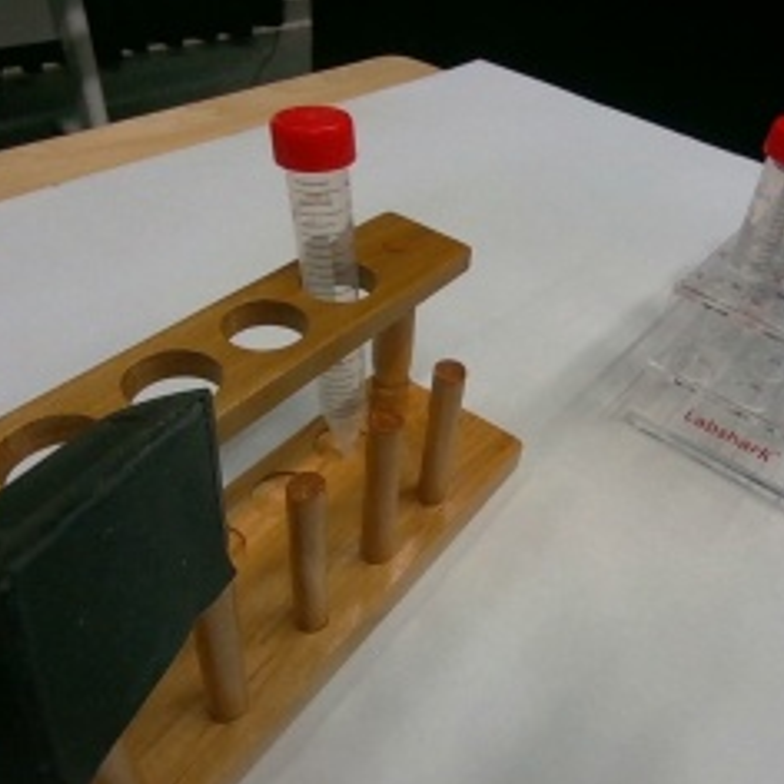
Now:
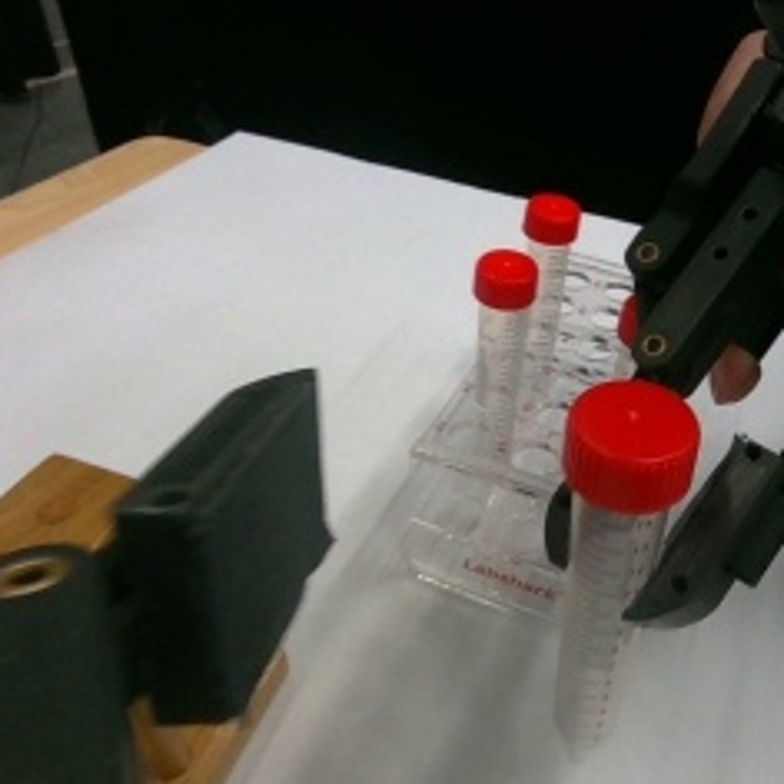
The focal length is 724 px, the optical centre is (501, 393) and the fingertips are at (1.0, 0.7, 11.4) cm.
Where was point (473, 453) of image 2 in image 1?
[732, 297]
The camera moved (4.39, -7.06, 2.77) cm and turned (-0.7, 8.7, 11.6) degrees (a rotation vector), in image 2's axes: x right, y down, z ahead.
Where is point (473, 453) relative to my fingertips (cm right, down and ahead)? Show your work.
Same point in image 1: (732, 297)
Lens distortion: small
Corrected for the turn = (732, 297) rotated by (0.7, -8.7, -11.6) degrees = (593, 259)
Parallax in y = 259 - 453 = -194 px
Pixels from centre = 259 - 393 = -134 px
Depth = (focal length * move down - pixels from centre * move ahead) / parallax = (724 * (-7.06) - (-134) * 2.77) / (-194) = (-5111.44 - (-371.18)) / (-194) = -4740.26 / (-194) = 24.4 cm
Right of the camera = (x - centre x) * depth / focal length = (473 - 501) * 24.4 / 724 = -0.9 cm
Down from the camera = (y - centre y) * depth / focal length = (453 - 393) * 24.4 / 724 = 2.0 cm
Offset = (right, down, depth) - fingertips = (-0.9, 2.0, 24.4) - (1.0, 0.7, 11.4) = (-1.9, 1.3, 13.0) cm
Between the fingers? no
